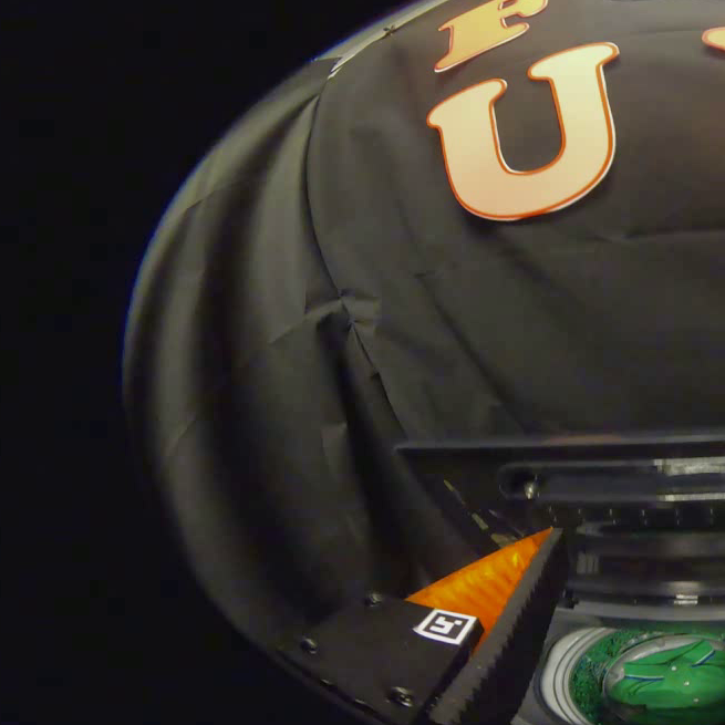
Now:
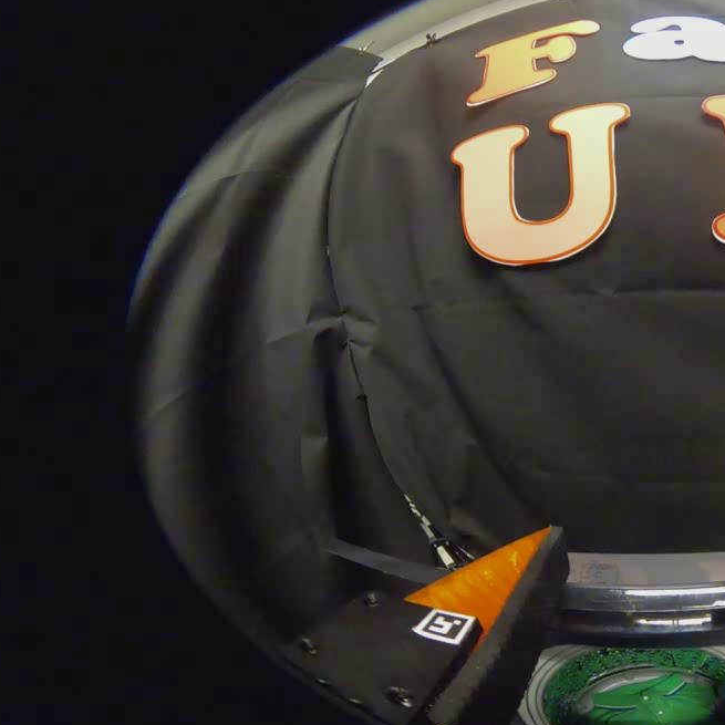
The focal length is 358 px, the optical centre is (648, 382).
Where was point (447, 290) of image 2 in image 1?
[446, 254]
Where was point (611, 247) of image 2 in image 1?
[617, 190]
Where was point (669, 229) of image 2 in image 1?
[681, 167]
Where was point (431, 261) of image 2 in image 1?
[425, 227]
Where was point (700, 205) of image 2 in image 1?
[714, 139]
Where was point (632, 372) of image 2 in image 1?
[655, 325]
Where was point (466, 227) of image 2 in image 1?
[454, 187]
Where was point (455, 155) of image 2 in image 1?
[431, 119]
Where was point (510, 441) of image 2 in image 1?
[533, 402]
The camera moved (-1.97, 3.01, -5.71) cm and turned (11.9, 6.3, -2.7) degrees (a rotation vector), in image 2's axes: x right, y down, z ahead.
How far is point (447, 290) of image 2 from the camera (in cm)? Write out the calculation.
Match in image 1: (446, 254)
Lens distortion: too large to triangulate
Depth ≈ 54.4 cm
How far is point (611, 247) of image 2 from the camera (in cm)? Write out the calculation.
Match in image 1: (617, 190)
Lens distortion: too large to triangulate
Depth ≈ 49.5 cm
